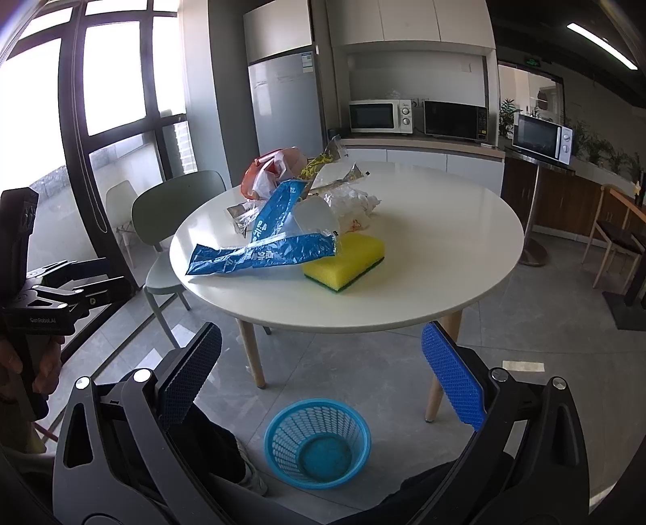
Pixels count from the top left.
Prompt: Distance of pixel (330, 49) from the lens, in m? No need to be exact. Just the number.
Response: 1.3

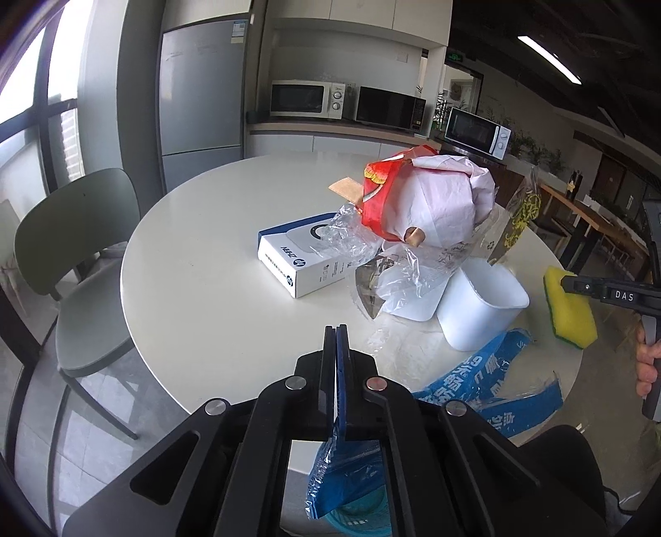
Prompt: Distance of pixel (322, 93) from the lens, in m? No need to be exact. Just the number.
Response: 1.2

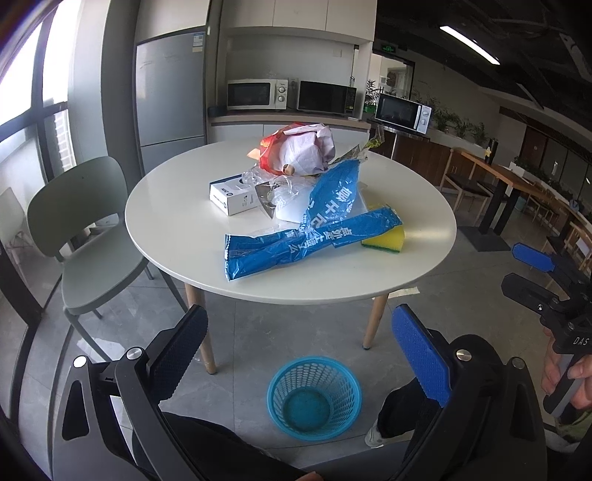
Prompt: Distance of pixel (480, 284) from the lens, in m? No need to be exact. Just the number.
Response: 1.2

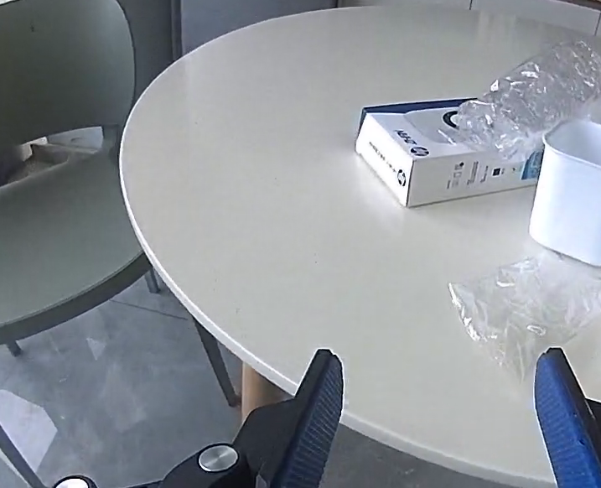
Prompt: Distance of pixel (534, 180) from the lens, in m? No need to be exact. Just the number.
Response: 0.3

